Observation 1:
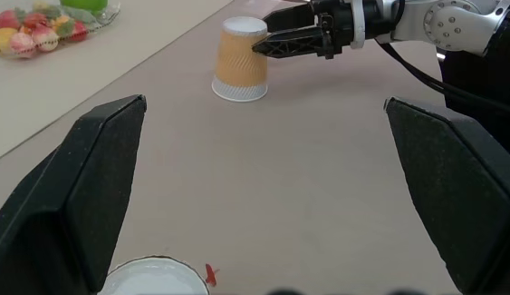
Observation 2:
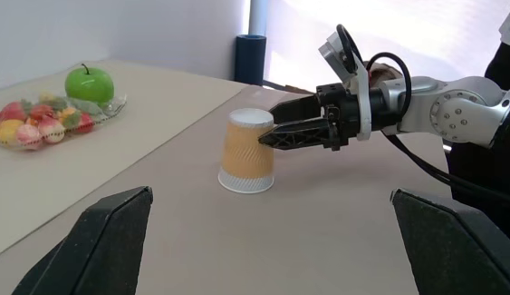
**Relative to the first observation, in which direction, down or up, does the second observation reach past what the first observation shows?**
up

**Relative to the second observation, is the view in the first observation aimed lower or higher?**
lower

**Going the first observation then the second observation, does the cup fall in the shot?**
yes

